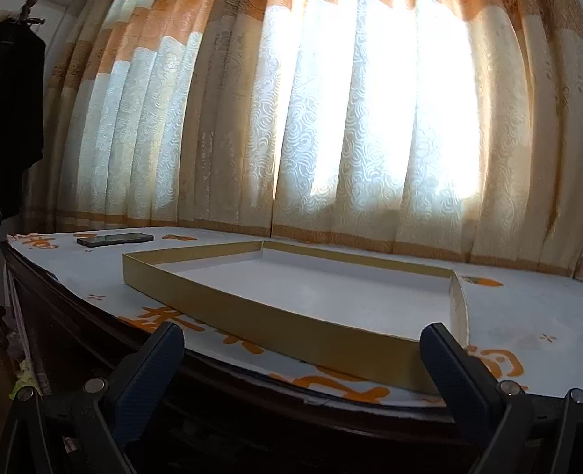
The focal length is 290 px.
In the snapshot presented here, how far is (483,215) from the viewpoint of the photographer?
0.53 meters

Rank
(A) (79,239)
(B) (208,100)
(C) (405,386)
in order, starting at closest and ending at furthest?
(C) (405,386) < (A) (79,239) < (B) (208,100)

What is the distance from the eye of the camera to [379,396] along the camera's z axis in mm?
113

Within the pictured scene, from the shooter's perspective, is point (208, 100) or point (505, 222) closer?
point (505, 222)

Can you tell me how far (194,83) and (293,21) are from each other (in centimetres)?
35.2

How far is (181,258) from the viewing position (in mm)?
322

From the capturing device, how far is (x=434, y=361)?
89 millimetres

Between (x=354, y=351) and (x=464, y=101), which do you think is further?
(x=464, y=101)

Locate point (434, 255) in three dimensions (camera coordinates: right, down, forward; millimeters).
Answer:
(325, 42, 591)

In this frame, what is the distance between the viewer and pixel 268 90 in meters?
0.68

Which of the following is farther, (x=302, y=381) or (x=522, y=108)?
(x=522, y=108)

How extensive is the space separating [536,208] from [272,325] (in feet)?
2.10

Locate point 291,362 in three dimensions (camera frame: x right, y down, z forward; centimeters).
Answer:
(0.0, 6.8, 14.5)

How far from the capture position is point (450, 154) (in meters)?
0.55

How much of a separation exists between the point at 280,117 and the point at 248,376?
673 mm

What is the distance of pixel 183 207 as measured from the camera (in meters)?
0.84

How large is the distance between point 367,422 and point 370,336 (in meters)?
0.04

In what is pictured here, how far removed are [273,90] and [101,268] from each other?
597 millimetres

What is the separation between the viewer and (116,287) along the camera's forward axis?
234mm

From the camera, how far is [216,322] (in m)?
0.18

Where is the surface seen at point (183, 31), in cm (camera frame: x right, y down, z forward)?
(-39.5, -73.7, 77.3)

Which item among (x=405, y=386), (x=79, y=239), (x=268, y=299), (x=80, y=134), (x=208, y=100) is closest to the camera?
(x=405, y=386)

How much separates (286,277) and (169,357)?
261 mm
